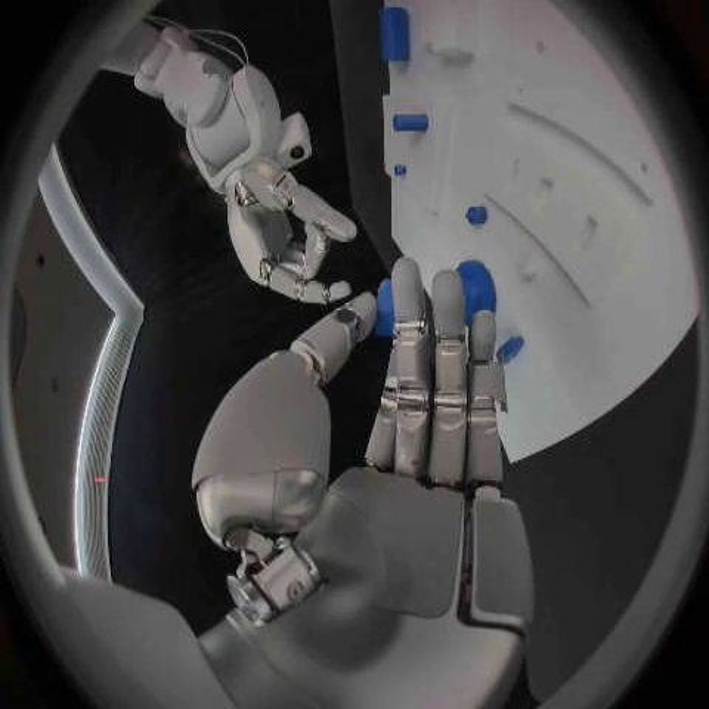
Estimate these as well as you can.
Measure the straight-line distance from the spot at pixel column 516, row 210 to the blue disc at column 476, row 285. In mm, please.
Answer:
About 71mm.
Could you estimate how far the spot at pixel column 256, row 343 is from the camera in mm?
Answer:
About 855mm.
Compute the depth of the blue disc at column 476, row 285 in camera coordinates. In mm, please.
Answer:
About 172mm.
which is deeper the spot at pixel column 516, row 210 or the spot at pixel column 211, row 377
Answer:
The spot at pixel column 211, row 377.
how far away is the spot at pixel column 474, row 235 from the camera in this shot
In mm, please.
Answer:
About 170mm.
